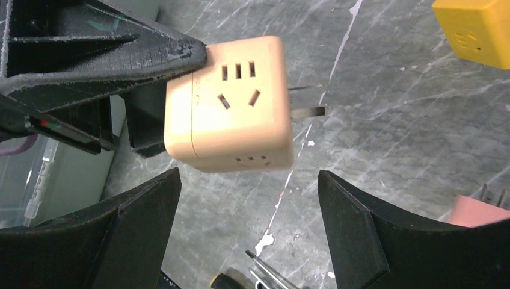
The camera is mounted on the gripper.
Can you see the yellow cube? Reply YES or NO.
YES

